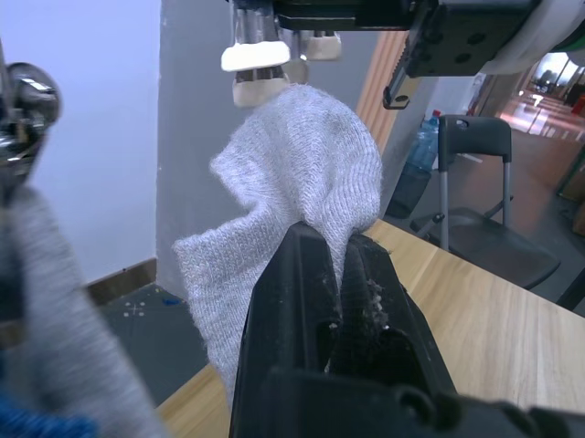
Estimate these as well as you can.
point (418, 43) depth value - 5.4 inches
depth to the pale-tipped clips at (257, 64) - 5.9 inches
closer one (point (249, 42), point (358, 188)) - point (358, 188)
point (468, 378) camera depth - 12.2 inches
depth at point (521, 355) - 13.4 inches
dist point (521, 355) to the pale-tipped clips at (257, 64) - 14.1 inches
